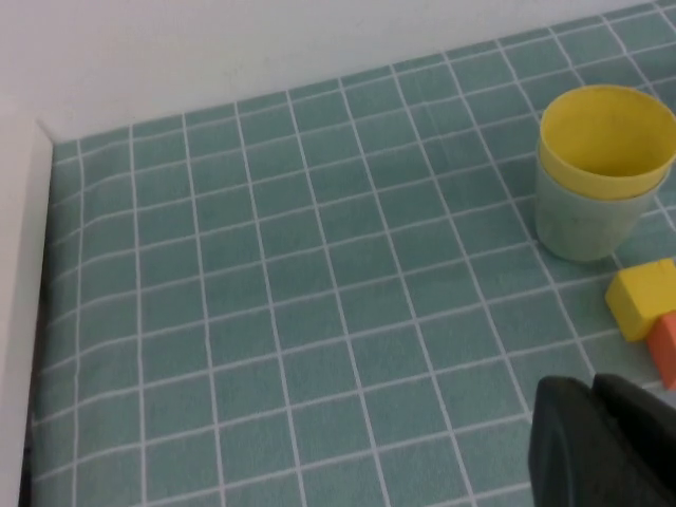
Prompt: Camera distance of the surface at [500, 490]? (in cm)
Response: 38.7

Prompt: Camera distance of the surface at [653, 321]? (in cm)
Response: 40.1

Prompt: Camera distance of the surface at [302, 150]? (in cm)
Response: 57.1

Prompt: Camera distance of the surface at [201, 34]? (in cm)
Response: 56.0

Prompt: Camera distance of the surface at [168, 322]? (in cm)
Response: 48.5

